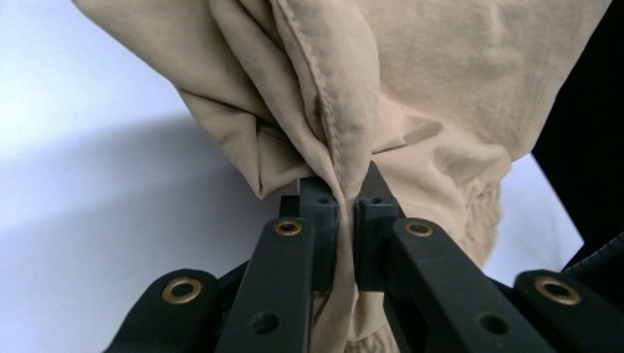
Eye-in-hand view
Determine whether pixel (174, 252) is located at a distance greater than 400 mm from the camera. no
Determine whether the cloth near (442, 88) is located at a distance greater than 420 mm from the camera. no
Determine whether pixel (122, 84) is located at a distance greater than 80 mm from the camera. yes
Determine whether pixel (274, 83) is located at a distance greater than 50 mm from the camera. yes
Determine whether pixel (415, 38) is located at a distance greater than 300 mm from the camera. no
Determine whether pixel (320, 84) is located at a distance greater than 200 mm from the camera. no
